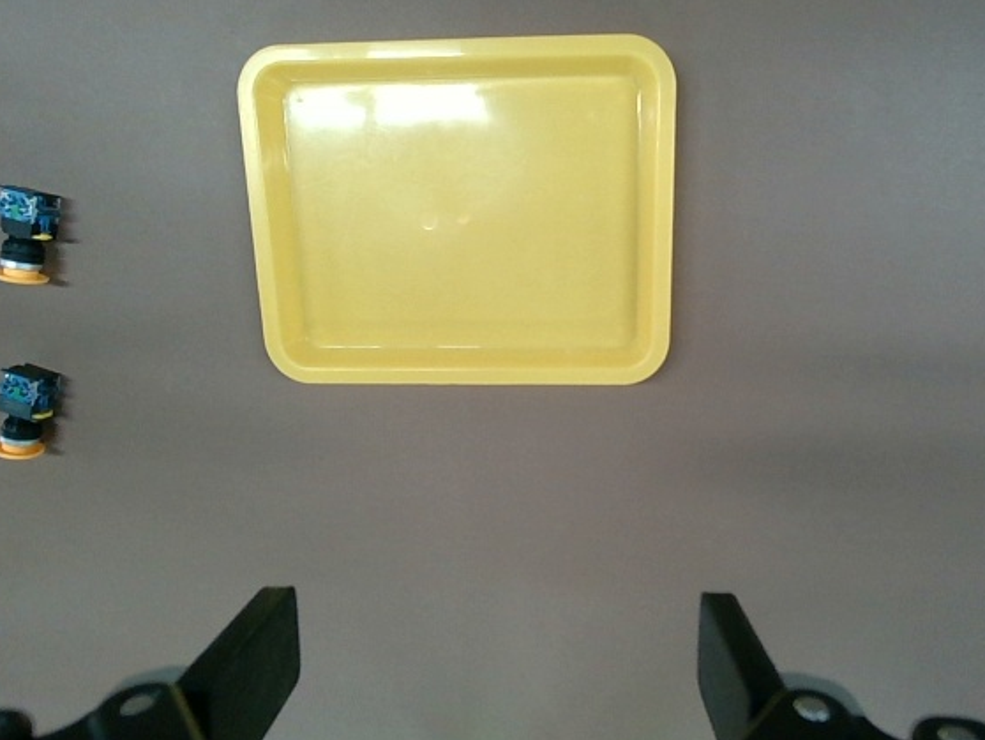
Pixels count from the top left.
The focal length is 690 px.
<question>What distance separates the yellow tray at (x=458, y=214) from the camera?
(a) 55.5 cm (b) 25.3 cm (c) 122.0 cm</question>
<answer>a</answer>
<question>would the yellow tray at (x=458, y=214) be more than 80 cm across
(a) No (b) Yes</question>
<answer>a</answer>
